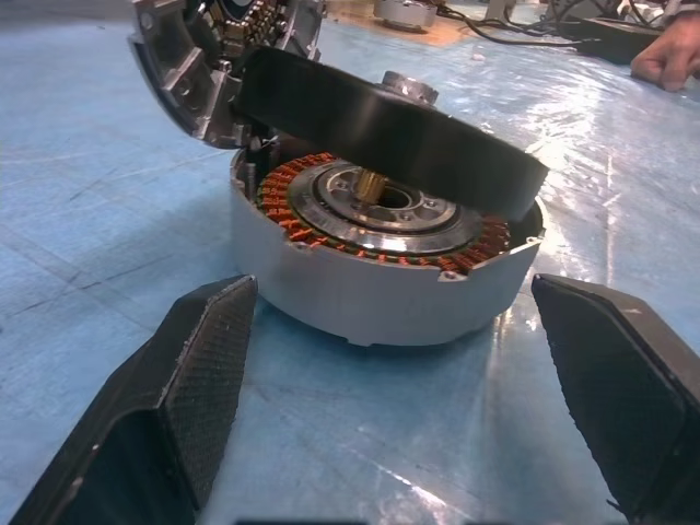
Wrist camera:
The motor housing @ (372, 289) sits 9.9 centimetres from the camera.
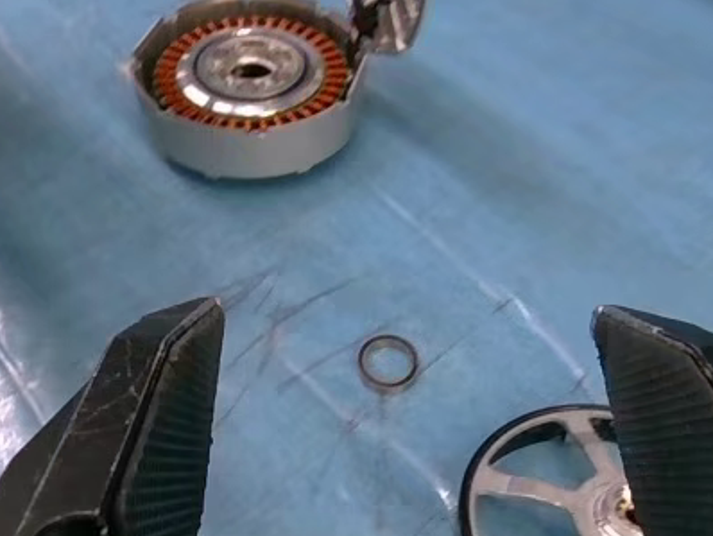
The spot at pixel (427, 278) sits 25.4 centimetres from the camera.
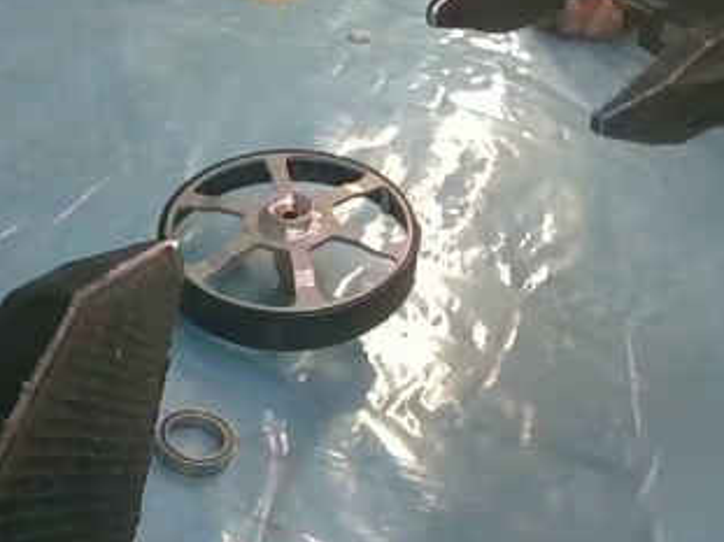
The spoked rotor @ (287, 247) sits 28.1 centimetres from the camera.
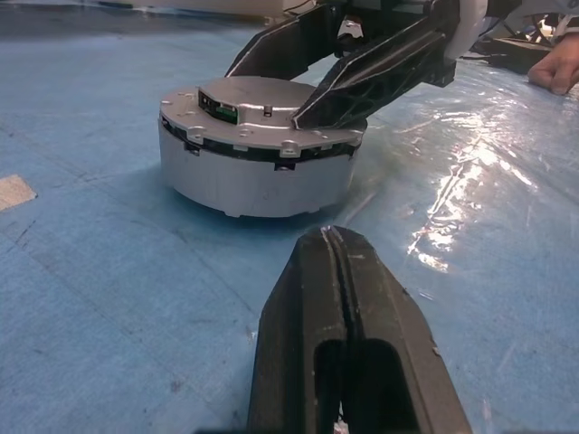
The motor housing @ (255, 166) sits 12.8 centimetres from the camera.
